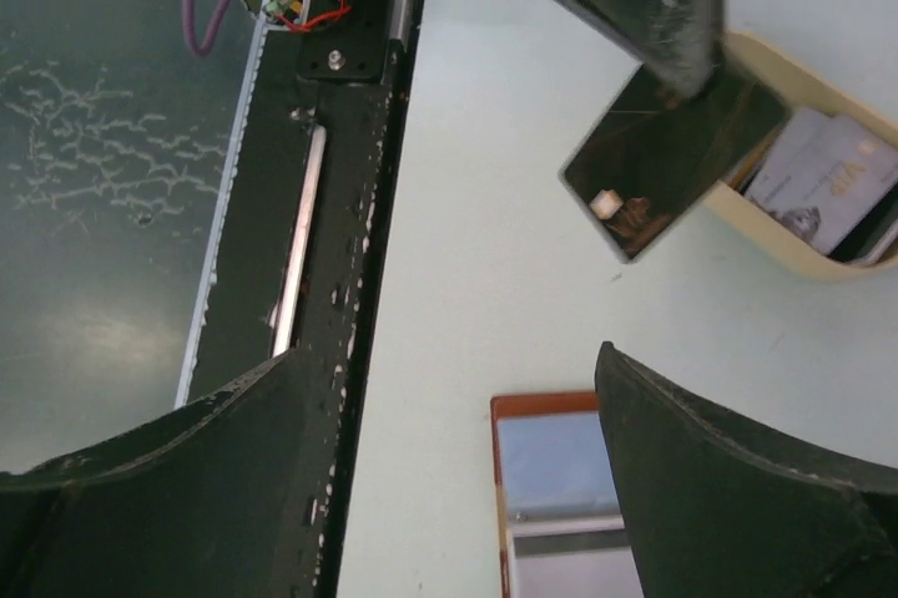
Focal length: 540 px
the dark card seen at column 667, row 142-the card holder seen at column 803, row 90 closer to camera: dark card
